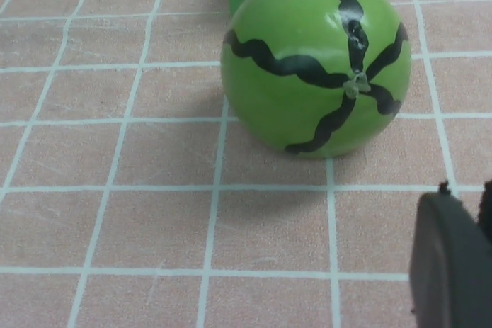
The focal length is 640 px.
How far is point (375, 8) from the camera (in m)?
0.246
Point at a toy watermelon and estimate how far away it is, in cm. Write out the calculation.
Pixel: (316, 42)
Edge pixels: (221, 63), (410, 63)
Apparent size = 410 − 221 = 189 px
Physical size ≈ 7.4 cm
Distance from the camera = focal length × physical size ÷ apparent size = 640 × 7.4 ÷ 189 = 25.1 cm
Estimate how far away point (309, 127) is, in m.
0.247
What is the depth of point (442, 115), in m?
0.288
